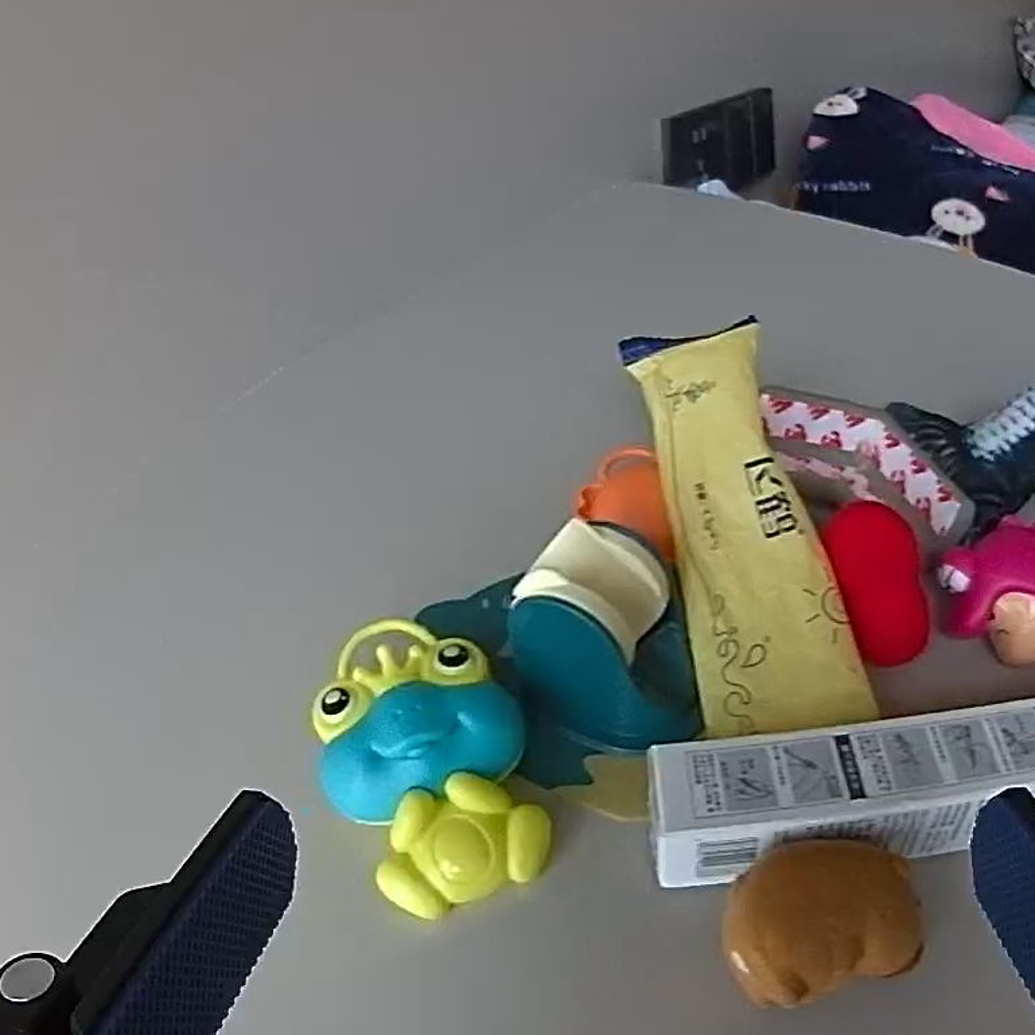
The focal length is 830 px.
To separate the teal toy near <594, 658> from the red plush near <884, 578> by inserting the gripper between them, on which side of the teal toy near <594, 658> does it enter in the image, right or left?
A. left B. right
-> B
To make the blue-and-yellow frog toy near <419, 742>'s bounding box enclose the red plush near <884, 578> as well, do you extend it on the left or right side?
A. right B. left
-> A
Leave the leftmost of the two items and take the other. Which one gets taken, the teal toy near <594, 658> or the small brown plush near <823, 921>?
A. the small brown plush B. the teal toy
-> A
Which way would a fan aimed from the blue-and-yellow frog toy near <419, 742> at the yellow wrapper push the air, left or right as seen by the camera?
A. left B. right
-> B
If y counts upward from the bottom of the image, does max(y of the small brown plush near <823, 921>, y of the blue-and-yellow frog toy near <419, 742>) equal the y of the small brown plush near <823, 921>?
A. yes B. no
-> B
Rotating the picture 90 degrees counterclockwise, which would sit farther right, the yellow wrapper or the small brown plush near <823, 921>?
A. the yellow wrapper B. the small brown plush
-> B
